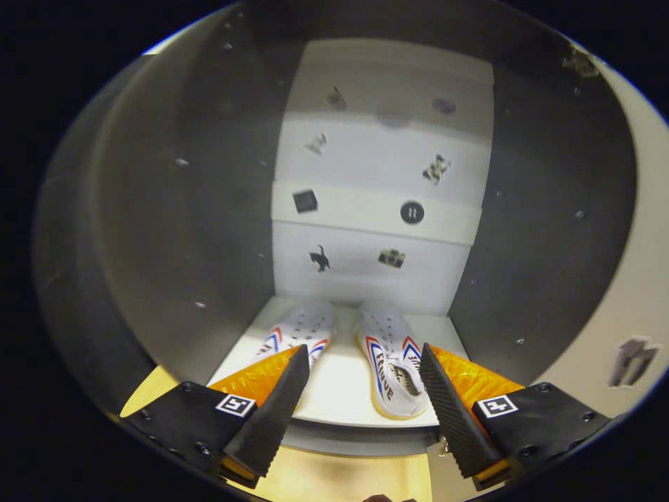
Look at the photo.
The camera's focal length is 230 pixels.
Input: whats closer to the camera point [520, 366] or point [344, 99]
Output: point [520, 366]
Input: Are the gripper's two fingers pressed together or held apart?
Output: The gripper's two fingers are held apart.
Input: Which one is less deep in the scene, point [263, 119] or the spot seen at [548, 228]?
Output: the spot seen at [548, 228]
Input: I'd like the distance from the camera to point [552, 222].
Output: 0.143 meters
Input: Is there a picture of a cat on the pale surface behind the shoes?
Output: Yes, a dark cat figure is visible on the pale surface.
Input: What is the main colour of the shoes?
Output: The shoes are mainly white.
